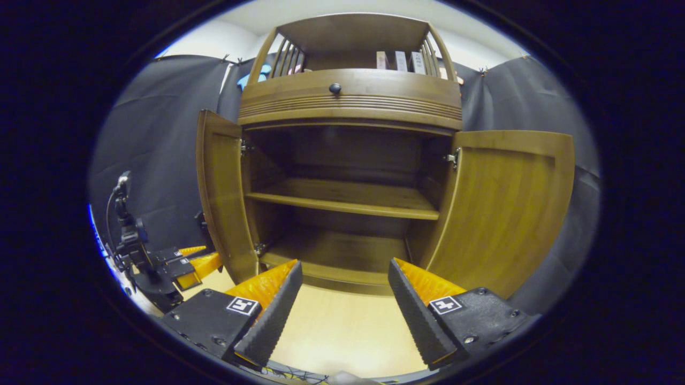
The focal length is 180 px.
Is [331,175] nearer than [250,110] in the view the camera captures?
No

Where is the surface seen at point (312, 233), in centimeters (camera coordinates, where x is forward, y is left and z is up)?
(77.3, 14.6, -19.5)

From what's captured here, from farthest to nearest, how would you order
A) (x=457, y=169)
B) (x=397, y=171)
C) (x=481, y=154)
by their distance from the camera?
(x=397, y=171) → (x=457, y=169) → (x=481, y=154)

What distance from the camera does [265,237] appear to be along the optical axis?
1.953 feet

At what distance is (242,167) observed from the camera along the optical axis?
0.428 metres

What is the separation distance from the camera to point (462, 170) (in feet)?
0.932

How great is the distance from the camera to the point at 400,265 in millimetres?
131

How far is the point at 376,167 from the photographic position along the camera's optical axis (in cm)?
69.3

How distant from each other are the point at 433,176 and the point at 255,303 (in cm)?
50.5

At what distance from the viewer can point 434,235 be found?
1.232 feet

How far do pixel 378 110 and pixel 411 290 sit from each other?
13.97 inches

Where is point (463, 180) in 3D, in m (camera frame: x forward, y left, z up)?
(0.280, -0.239, 0.037)

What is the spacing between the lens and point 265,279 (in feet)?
0.340

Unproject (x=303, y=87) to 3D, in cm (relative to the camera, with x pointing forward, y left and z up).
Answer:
(32.4, 9.7, 29.7)

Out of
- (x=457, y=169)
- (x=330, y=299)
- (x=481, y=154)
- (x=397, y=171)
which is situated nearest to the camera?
(x=481, y=154)

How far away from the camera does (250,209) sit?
49.0 cm

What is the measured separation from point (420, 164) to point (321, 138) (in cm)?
42.8

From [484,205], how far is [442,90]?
0.974ft

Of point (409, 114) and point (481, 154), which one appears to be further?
point (409, 114)

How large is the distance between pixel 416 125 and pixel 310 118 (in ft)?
0.773

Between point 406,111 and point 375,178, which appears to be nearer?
point 406,111

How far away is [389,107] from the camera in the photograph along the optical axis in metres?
0.305

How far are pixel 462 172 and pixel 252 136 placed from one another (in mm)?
568
